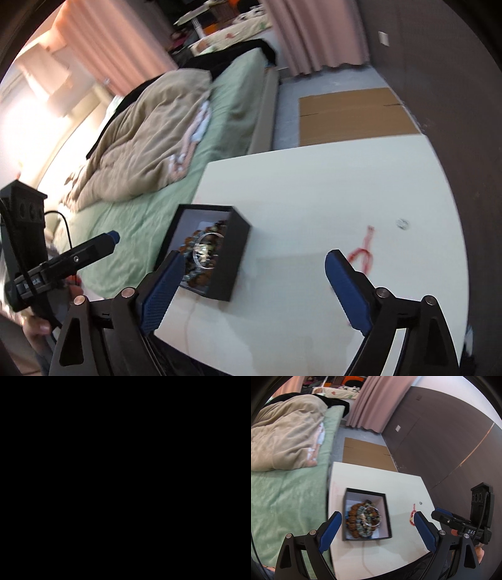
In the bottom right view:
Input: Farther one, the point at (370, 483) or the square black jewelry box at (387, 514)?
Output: the point at (370, 483)
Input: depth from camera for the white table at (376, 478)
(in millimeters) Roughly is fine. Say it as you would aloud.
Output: three hundred fifty-nine millimetres
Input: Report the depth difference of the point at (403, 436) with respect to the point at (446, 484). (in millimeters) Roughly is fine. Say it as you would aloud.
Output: five hundred fifteen millimetres
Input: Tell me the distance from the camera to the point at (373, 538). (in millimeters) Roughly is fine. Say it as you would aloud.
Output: one hundred seventy-seven millimetres
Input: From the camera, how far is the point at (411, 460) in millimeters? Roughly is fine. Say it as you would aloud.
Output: one thousand thirty-one millimetres
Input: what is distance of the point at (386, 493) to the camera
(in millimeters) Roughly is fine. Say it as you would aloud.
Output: three hundred forty millimetres
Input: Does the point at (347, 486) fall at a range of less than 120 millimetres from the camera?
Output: no
